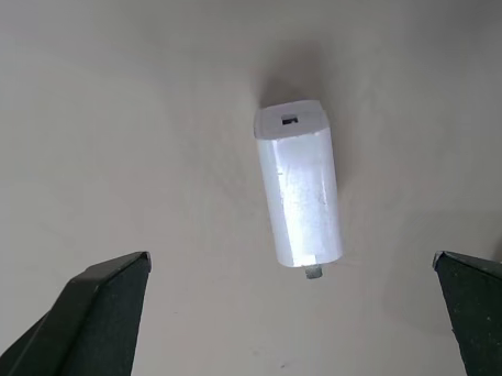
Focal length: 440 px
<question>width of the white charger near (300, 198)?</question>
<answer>roughly 21 mm</answer>
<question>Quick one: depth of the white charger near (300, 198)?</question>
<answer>roughly 134 mm</answer>
